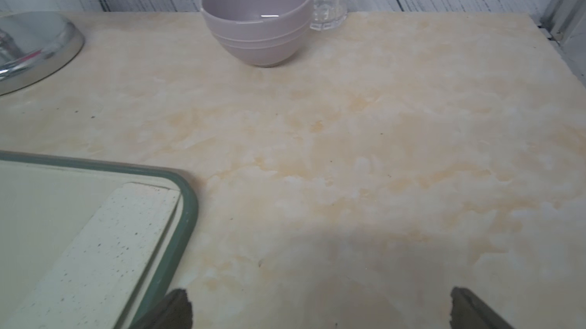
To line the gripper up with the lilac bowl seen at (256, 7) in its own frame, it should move 3.7 inches to the left and 3.0 inches up.
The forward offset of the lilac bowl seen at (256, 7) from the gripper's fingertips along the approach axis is 12.6 inches.
